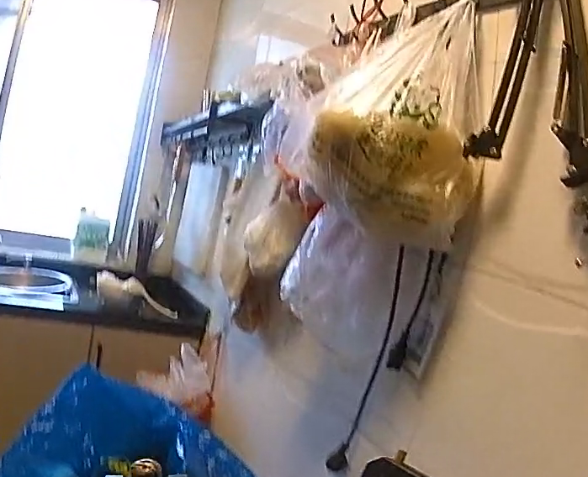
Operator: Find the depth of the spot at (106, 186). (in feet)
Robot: 6.5 ft or so.
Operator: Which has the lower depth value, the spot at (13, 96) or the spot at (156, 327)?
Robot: The spot at (156, 327) is nearer the lens.
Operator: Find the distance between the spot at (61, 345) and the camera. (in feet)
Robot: Close to 4.4 ft.
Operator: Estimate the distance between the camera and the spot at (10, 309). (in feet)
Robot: Roughly 4.2 ft from the viewpoint.
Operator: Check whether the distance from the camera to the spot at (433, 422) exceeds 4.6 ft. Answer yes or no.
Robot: no
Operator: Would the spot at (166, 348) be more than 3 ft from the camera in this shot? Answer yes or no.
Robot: yes
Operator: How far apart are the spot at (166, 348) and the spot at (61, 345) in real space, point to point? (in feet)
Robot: I get 1.0 ft.
